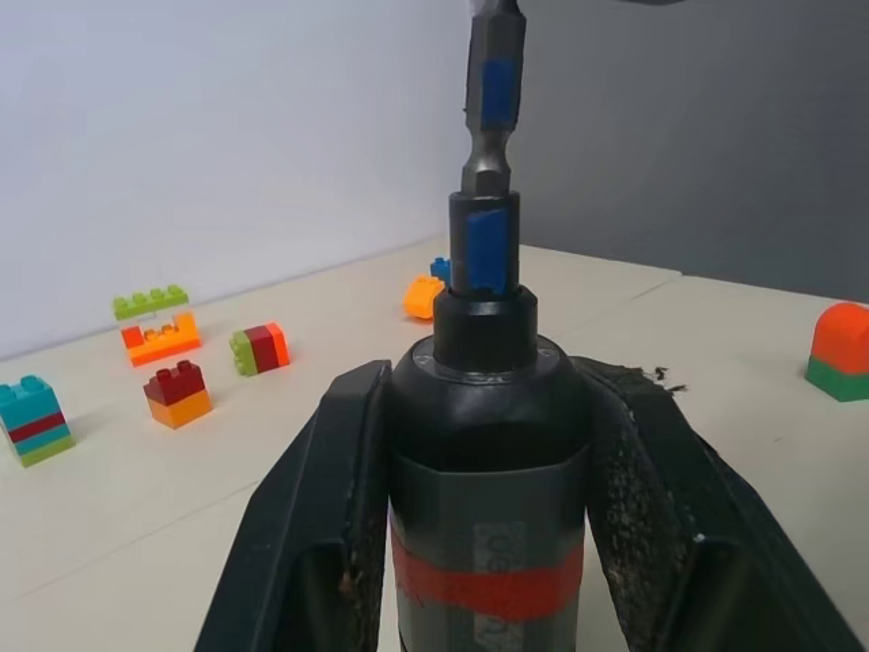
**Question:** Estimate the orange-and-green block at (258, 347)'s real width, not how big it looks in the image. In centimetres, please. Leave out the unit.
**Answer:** 4.2

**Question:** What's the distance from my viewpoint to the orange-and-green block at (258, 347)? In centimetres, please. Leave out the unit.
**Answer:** 43.9

